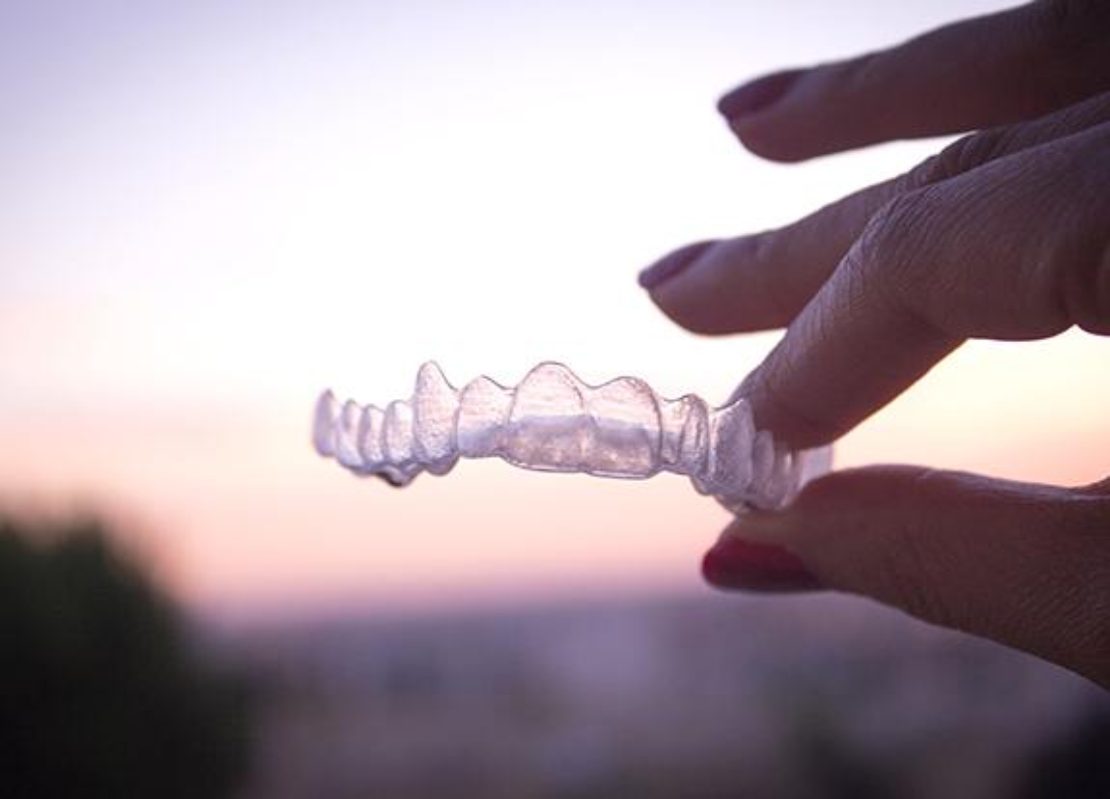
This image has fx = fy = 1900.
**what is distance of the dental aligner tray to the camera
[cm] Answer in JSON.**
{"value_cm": 21.4}

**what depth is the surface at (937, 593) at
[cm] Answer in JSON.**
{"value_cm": 23.0}

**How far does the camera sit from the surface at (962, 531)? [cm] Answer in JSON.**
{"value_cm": 22.6}

